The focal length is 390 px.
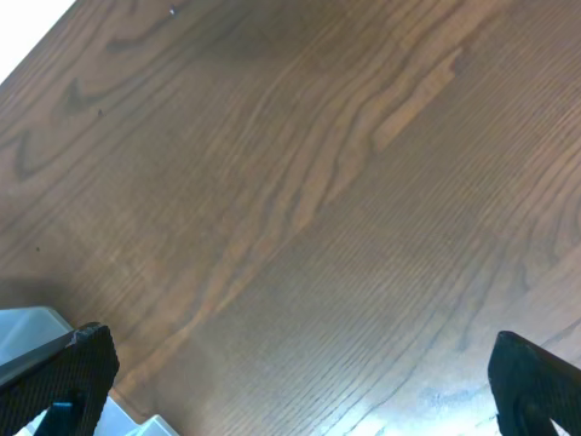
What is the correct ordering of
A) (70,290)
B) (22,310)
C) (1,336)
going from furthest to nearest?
(70,290), (22,310), (1,336)

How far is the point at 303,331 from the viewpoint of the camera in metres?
0.368

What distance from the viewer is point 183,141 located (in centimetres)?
39.4

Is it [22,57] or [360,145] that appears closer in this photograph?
[360,145]

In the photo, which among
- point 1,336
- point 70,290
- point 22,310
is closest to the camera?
point 1,336

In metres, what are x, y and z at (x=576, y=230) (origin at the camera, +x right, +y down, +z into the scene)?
(0.250, 0.011, 0.335)

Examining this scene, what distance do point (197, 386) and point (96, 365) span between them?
12.64 inches

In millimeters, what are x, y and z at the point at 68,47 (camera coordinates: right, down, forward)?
(-237, -182, 419)

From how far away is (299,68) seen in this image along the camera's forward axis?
379 millimetres

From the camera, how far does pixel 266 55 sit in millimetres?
385

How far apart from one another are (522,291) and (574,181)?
0.107 m

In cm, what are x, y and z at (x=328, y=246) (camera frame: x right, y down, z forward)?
(3.6, 2.7, 36.8)

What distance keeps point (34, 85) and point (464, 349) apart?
20.03 inches

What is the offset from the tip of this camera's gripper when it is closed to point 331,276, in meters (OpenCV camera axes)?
(0.037, 0.020, 0.271)

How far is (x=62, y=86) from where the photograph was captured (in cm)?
41.8

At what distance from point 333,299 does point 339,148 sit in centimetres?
14.2

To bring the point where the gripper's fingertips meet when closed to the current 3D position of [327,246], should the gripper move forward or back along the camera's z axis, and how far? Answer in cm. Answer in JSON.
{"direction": "forward", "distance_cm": 27.3}

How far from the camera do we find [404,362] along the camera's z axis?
1.158 feet

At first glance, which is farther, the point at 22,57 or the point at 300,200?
the point at 22,57

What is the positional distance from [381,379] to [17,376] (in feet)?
1.101

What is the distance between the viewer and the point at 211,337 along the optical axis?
0.381 meters

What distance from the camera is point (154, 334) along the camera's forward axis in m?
0.390

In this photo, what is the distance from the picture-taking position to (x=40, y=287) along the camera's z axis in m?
0.412

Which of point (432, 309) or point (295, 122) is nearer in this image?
point (432, 309)

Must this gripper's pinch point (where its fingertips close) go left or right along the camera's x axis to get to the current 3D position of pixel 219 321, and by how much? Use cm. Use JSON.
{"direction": "left", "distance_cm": 7.0}

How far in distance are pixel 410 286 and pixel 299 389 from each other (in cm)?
14.1

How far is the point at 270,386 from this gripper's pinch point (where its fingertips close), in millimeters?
303
